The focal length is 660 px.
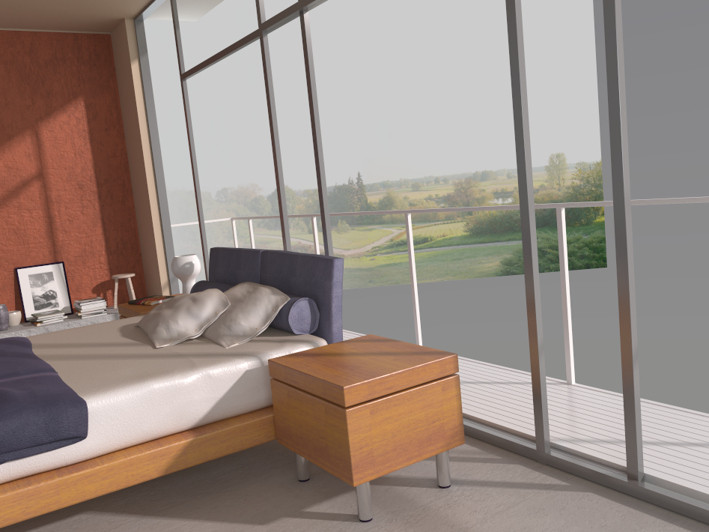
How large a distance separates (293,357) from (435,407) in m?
0.67

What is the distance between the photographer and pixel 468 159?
22.9m

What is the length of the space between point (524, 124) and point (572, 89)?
21327 millimetres

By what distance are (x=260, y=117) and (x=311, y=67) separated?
2003cm

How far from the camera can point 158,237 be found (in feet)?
22.5

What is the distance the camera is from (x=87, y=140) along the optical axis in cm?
697

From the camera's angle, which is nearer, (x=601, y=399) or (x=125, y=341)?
(x=601, y=399)

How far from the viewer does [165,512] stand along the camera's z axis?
9.22ft

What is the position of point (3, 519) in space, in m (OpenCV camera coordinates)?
(-1.28, 0.93, 2.41)

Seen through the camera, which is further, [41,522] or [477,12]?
[477,12]

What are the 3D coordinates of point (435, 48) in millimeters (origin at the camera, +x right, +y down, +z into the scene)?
(2742, -7376, 22574)

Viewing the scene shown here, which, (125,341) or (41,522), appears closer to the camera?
(41,522)

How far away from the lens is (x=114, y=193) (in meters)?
7.14

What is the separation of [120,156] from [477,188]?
17306 mm

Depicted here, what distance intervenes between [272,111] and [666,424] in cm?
305

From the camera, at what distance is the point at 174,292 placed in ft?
22.8

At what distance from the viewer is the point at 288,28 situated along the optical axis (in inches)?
905

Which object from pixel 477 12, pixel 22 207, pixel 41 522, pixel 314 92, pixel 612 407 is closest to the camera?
pixel 41 522

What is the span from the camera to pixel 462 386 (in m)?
3.86

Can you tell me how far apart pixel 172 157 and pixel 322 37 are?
684 centimetres

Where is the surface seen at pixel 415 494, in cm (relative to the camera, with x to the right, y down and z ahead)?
(25, 95, 274)

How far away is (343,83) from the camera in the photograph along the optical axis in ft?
75.6

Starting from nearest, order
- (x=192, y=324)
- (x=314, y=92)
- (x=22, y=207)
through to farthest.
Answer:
(x=192, y=324)
(x=314, y=92)
(x=22, y=207)
